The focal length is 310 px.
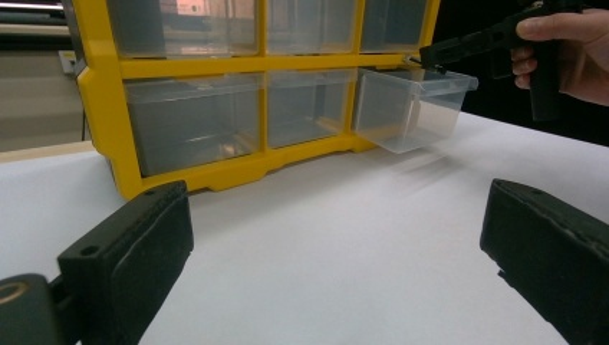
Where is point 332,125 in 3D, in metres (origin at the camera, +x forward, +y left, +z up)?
(0.383, -0.034, 0.058)

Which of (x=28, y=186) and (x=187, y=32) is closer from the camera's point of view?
(x=187, y=32)

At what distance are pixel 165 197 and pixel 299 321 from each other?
0.13 m

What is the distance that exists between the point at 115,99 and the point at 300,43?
0.18m

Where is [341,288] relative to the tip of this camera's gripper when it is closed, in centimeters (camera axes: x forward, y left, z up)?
(9.0, -1.4, -6.8)

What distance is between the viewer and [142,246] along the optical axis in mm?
65

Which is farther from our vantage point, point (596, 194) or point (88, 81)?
point (596, 194)

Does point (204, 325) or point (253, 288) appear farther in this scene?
point (253, 288)

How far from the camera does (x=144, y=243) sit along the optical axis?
6.6cm

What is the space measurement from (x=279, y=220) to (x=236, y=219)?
36mm

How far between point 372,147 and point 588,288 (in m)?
0.37

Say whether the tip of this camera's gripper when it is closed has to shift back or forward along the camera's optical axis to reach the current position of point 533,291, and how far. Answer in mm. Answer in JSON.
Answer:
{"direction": "back", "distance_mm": 37}

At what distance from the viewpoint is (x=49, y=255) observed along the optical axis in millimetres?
213

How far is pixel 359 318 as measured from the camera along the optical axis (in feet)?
0.60

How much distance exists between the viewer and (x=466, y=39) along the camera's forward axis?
1.054ft

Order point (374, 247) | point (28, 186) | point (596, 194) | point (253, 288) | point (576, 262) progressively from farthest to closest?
point (596, 194) → point (28, 186) → point (374, 247) → point (253, 288) → point (576, 262)

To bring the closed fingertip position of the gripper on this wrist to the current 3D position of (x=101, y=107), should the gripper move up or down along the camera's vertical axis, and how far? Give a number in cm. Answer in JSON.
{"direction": "up", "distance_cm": 5.3}

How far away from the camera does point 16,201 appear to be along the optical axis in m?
0.27

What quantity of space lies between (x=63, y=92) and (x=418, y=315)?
1405 millimetres

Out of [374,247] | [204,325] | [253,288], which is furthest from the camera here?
[374,247]

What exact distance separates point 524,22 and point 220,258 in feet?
1.11

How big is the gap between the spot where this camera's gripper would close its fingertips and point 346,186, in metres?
0.22

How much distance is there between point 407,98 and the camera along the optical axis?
1.061 feet

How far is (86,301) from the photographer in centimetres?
5.5

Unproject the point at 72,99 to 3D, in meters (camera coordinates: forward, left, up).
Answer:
(1.166, 0.876, 0.275)

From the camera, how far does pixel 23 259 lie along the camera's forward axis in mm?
208

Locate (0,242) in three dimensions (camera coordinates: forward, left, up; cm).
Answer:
(22.2, 21.8, -5.0)
